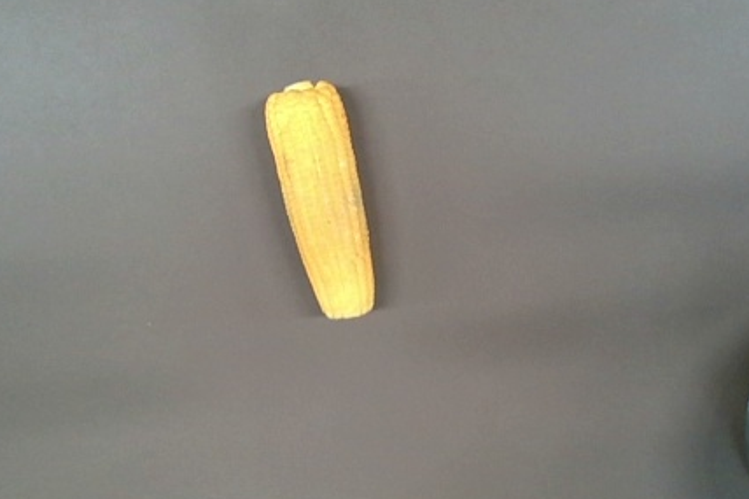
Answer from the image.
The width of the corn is 4.9 centimetres.
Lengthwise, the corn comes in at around 15.4 centimetres.
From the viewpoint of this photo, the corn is 43.0 centimetres away.
